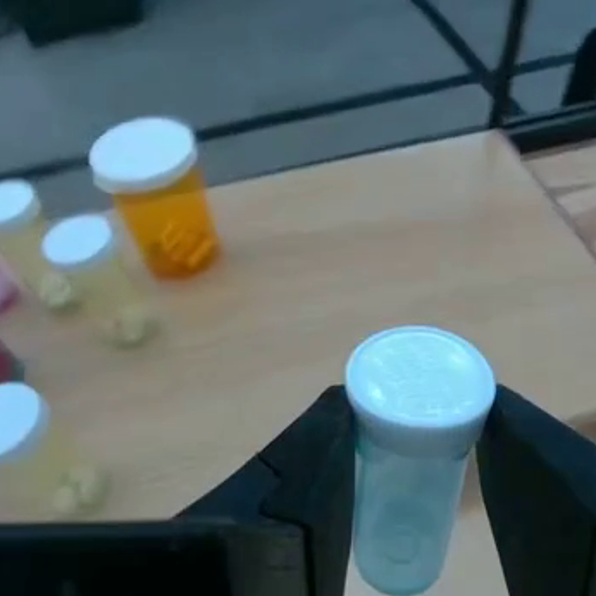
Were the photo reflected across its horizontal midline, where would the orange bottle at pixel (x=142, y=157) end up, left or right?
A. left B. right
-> A
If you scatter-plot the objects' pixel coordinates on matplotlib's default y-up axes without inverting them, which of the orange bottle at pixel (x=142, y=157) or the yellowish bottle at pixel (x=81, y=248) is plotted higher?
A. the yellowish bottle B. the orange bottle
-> A
